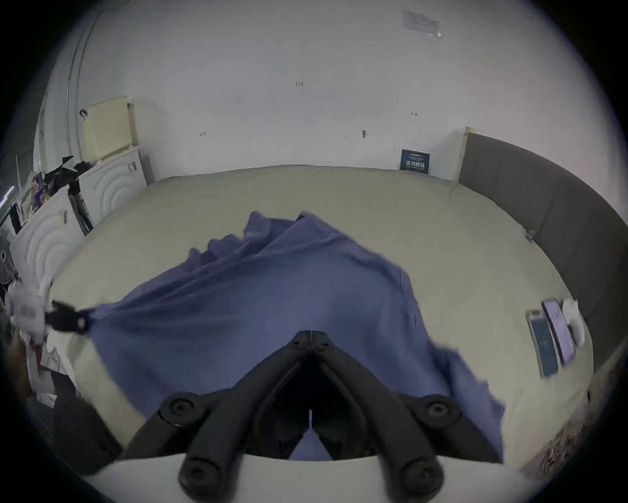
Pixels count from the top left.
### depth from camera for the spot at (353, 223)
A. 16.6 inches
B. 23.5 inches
A.

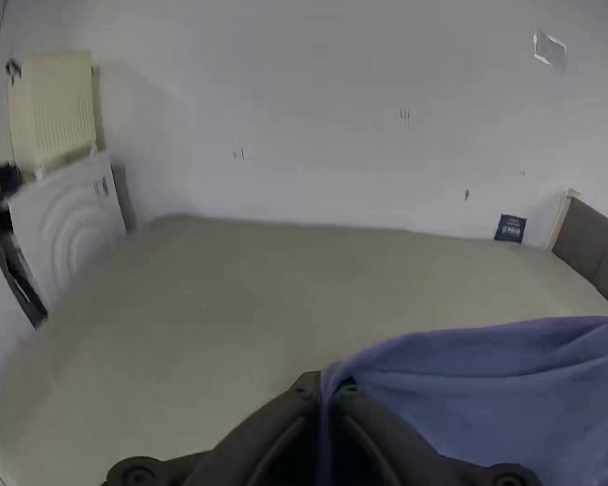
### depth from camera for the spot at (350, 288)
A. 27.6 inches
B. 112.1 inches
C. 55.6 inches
A.

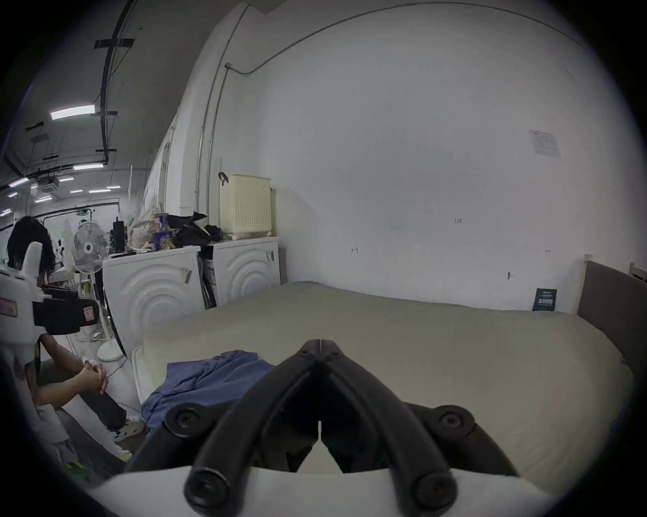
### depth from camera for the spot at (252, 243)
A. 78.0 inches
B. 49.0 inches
B.

